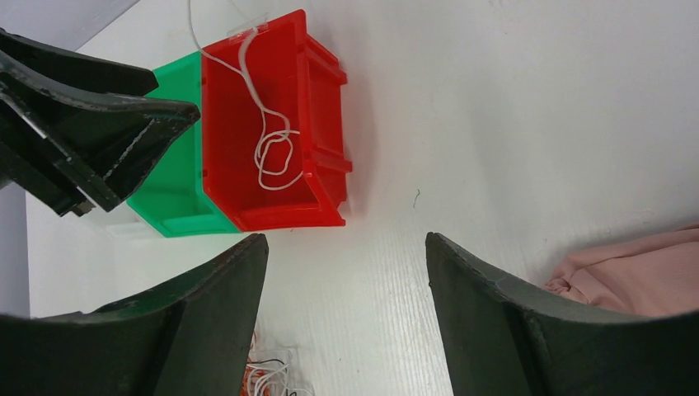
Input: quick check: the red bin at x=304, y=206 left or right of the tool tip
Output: left
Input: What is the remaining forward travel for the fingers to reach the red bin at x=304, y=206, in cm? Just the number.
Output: 11.6
